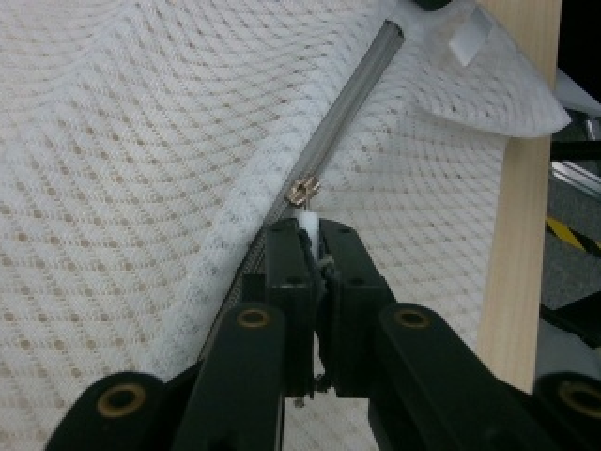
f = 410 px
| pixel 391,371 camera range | 6.5 centimetres |
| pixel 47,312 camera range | 11.6 centimetres |
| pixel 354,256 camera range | 9.0 centimetres |
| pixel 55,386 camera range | 11.0 centimetres |
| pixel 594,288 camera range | 130.0 centimetres |
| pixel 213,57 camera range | 17.1 centimetres |
